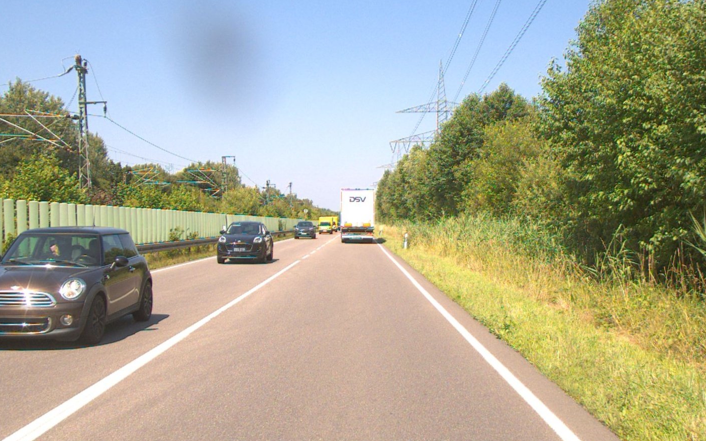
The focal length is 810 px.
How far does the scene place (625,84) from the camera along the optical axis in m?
18.4

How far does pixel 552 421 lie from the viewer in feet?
20.6

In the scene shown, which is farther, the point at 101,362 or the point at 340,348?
the point at 340,348

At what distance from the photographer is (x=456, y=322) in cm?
1270

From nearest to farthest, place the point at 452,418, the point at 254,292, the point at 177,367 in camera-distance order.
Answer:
the point at 452,418, the point at 177,367, the point at 254,292

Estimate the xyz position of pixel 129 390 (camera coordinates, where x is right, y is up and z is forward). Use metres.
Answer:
(-2.05, -1.49, 7.50)

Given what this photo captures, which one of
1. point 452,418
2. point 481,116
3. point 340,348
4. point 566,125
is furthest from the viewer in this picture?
point 481,116

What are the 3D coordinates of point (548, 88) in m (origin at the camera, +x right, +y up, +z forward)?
(5.39, 3.45, 22.21)

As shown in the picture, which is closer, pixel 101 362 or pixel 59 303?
pixel 101 362

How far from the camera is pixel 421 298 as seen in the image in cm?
1674

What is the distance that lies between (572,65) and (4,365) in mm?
17386

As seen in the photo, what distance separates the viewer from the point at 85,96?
168ft

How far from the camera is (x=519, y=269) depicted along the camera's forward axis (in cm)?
2202

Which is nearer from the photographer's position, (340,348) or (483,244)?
(340,348)

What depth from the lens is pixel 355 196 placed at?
60094 millimetres

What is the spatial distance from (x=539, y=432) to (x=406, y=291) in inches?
496

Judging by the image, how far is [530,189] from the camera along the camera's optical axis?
29108mm

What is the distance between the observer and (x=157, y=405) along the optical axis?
6.80 metres

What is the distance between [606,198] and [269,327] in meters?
12.5

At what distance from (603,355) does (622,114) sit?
12773 millimetres

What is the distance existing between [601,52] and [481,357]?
1460cm

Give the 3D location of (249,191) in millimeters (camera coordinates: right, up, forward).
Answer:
(-10116, 2735, 79641)

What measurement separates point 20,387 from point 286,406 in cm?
273
